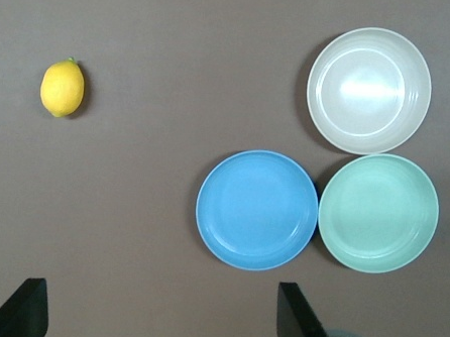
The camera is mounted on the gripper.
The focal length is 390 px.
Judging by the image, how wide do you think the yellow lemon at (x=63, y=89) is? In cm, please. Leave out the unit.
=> 6.9
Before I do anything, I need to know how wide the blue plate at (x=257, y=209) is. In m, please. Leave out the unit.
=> 0.197
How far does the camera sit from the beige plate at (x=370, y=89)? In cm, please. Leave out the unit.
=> 62.8
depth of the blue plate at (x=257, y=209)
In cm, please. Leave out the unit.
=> 64.8
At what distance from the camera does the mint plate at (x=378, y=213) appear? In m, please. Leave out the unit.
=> 0.648
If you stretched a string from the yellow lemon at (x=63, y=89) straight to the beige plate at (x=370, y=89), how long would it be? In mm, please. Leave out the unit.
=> 481
